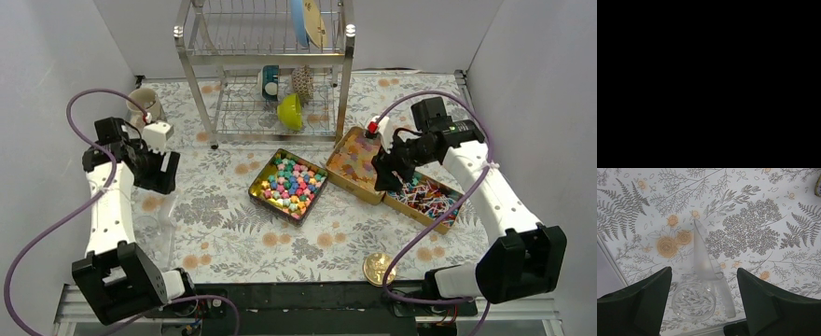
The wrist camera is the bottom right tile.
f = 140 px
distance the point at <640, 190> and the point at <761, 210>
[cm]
Close to 22.2 centimeters.
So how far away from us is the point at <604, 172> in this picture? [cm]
Maybe 24.1 centimeters.
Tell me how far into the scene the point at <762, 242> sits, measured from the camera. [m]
That's 0.278 meters.
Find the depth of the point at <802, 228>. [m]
About 0.269 meters from the camera.
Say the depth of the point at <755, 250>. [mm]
I'd estimate 283 millimeters.
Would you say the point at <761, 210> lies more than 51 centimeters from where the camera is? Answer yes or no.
no
